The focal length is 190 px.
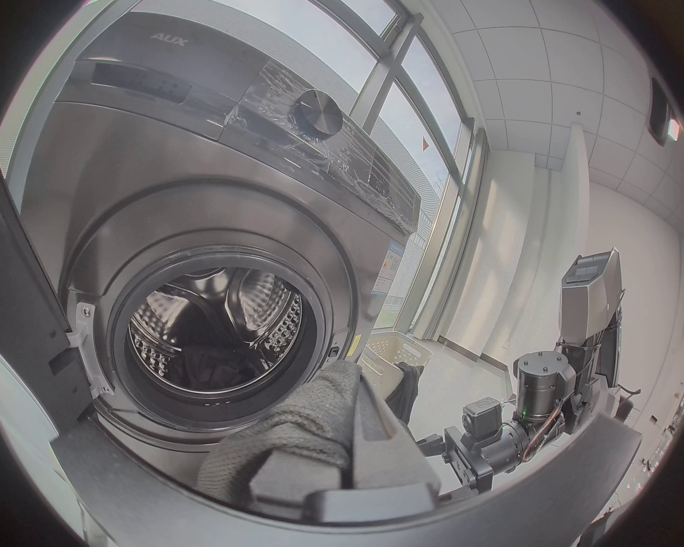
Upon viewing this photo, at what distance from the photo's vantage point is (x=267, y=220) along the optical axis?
0.20 meters

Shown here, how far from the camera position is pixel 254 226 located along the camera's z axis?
0.19 m

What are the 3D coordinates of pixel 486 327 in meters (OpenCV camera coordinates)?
(1.772, 0.668, 1.838)

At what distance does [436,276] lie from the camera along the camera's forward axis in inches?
77.90

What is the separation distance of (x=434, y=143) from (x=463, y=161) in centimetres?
63.3

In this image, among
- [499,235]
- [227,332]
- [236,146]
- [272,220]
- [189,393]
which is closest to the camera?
[236,146]

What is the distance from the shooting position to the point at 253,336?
555mm

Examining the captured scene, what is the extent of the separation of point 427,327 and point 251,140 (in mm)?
2257

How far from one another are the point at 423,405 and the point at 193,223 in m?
1.30

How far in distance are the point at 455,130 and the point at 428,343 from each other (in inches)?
102.43

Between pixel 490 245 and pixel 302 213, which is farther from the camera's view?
pixel 490 245

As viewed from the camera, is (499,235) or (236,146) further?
(499,235)

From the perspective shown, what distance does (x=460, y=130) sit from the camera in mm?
1677

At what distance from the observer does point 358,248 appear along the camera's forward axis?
29.5cm

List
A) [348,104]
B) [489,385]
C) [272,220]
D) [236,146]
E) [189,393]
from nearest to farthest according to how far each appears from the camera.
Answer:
[236,146] < [272,220] < [189,393] < [348,104] < [489,385]

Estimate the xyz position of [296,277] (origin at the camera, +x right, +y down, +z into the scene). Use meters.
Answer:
(-0.060, 0.005, 0.241)

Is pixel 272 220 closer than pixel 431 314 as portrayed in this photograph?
Yes

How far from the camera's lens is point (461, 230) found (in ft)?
6.18

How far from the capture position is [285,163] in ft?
0.58

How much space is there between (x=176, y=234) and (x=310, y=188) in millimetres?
153

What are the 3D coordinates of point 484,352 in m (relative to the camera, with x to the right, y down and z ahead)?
(1.871, 1.037, 1.917)

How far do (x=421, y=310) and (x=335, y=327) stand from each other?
195.5cm

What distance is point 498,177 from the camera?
73.09 inches
